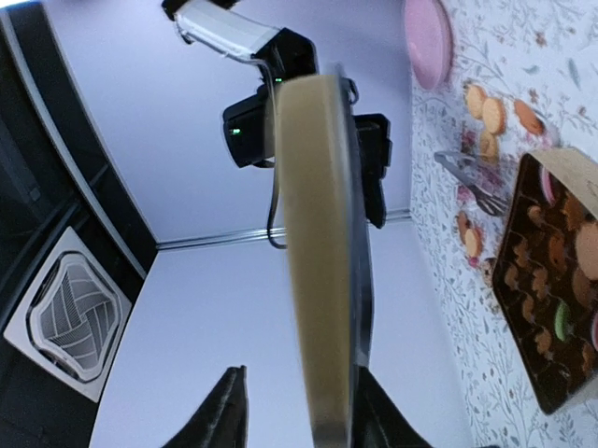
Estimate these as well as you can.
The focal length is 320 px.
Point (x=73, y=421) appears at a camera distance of 1453 mm.
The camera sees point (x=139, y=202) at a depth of 1038 mm.
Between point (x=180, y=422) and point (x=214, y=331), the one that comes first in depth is point (x=180, y=422).
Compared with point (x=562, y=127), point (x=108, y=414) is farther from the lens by 448 mm.
